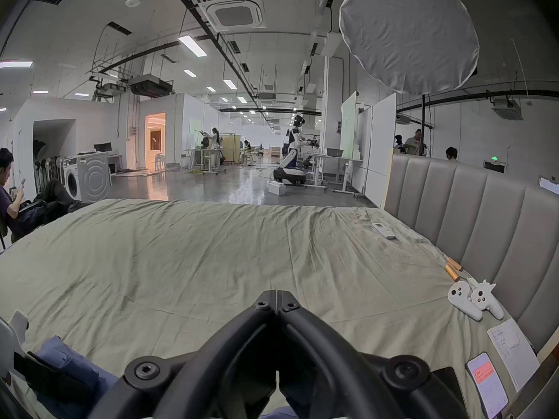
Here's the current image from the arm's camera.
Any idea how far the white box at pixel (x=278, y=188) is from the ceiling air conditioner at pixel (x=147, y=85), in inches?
About 242.8 inches.
